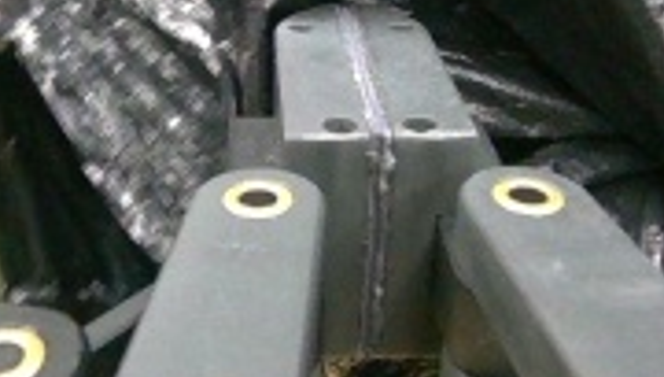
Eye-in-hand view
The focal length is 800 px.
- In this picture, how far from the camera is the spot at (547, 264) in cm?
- around 7.2cm
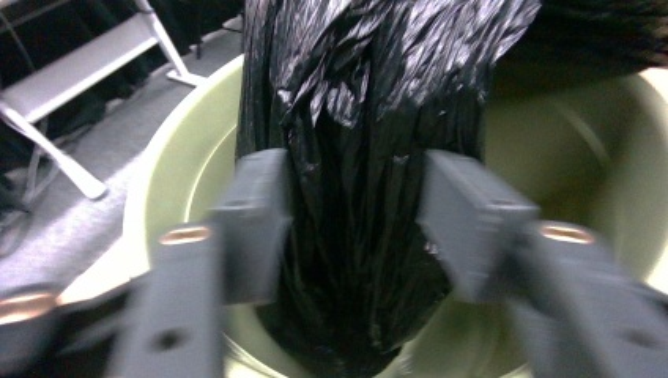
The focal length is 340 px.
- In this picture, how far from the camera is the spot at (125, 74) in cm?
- around 187.5cm
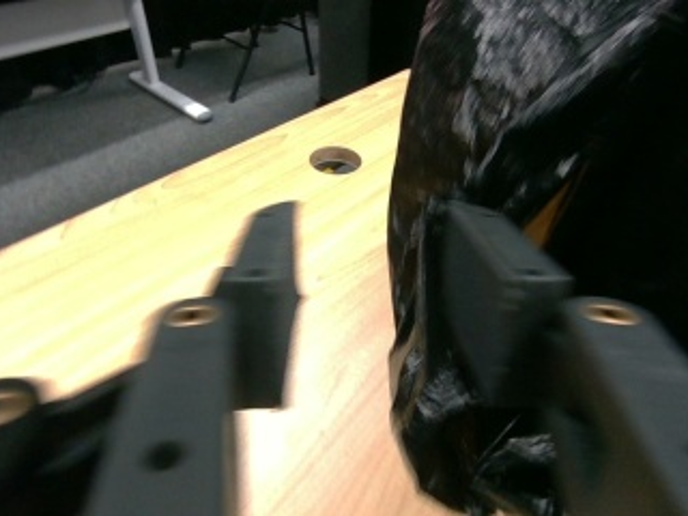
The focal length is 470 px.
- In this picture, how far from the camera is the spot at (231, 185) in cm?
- around 41.2cm
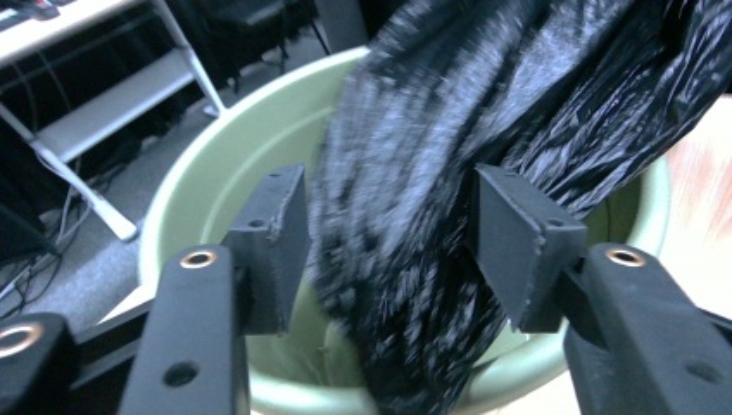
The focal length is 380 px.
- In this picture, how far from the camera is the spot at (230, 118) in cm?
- around 21.7cm
